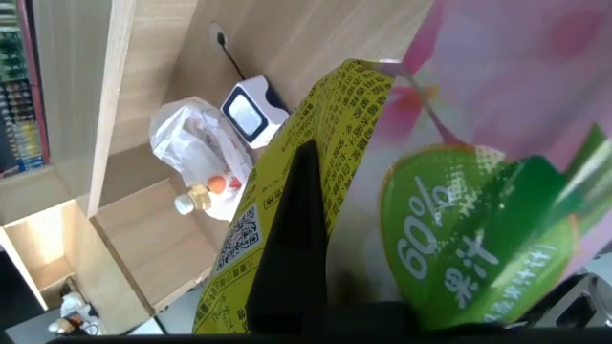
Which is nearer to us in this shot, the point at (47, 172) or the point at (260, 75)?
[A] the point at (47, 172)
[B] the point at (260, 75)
B
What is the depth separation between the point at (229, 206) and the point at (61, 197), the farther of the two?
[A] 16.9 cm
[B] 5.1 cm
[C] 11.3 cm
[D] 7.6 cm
A
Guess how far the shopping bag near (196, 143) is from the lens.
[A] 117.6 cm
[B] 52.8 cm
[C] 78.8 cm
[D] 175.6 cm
C
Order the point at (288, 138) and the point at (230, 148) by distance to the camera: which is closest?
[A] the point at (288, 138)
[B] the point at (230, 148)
A
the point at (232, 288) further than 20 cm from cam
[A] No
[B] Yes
A
